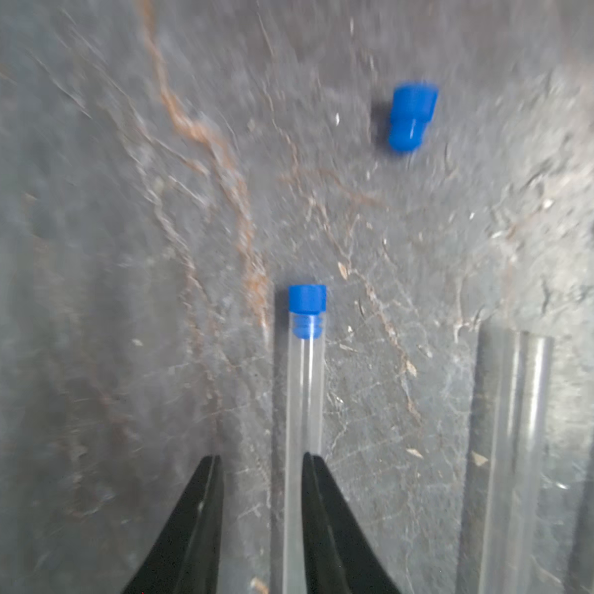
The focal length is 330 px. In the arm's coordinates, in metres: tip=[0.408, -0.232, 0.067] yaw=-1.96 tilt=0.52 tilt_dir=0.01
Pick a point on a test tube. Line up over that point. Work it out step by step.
Test tube: at (306, 295)
Where the gripper would land: (287, 409)
Offset right in the image ≈ 0.010 m
Offset up in the image ≈ 0.047 m
Image right, in the arm's axes = (cos(yaw), sin(yaw)) = (cos(-1.96), sin(-1.96)) = (-0.379, -0.925)
Image up, in the arm's axes = (-sin(yaw), cos(yaw)) = (0.925, -0.379)
Move = offset right × image right + offset up × image up = 0.010 × (-0.379, -0.925) + 0.047 × (0.925, -0.379) = (0.040, -0.027) m
New position = tip + move = (0.408, -0.232) + (0.040, -0.027) = (0.448, -0.259) m
Distance to move = √(0.040² + (-0.027)²) = 0.048 m
Lined up already (within 0.02 m)? 0.048 ≥ 0.02, so no
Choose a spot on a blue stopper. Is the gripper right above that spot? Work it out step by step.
Blue stopper: at (415, 95)
Where the gripper would land: (287, 409)
Offset right in the image ≈ 0.051 m
Offset up in the image ≈ 0.118 m
Image right, in the arm's axes = (cos(yaw), sin(yaw)) = (cos(-1.96), sin(-1.96)) = (-0.379, -0.925)
Image up, in the arm's axes = (-sin(yaw), cos(yaw)) = (0.925, -0.379)
Move = offset right × image right + offset up × image up = 0.051 × (-0.379, -0.925) + 0.118 × (0.925, -0.379) = (0.090, -0.092) m
New position = tip + move = (0.408, -0.232) + (0.090, -0.092) = (0.498, -0.324) m
Distance to move = √(0.090² + (-0.092)²) = 0.129 m
Lined up (within 0.02 m)? 0.129 ≥ 0.02, so no
